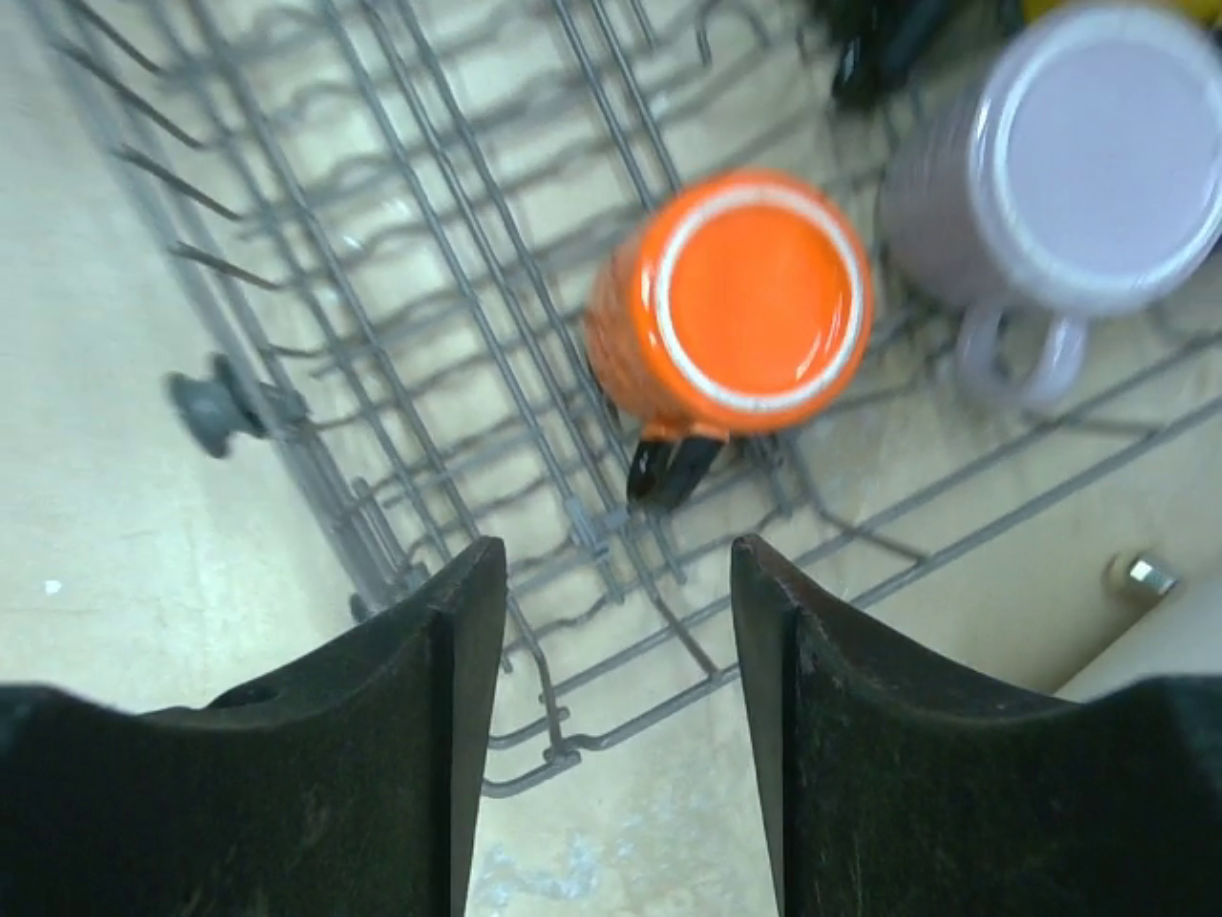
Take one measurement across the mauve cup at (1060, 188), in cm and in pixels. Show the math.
Actual size ≈ 10.1 cm
Edges: (961, 92), (1168, 293)
Size in pixels = √((1168 - 961)² + (293 - 92)²) = 289 px
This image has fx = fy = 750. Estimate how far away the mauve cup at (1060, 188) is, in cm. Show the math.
Distance from the camera = focal length · actual size / size in pixels = 750 · 10.1 / 289 = 26.2 cm
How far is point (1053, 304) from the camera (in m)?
0.259
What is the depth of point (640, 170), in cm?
31.7
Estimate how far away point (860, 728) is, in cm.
6.8
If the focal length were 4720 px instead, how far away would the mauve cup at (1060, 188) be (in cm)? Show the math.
Distance from the camera = focal length · actual size / size in pixels = 4720 · 10.1 / 289 = 165.0 cm
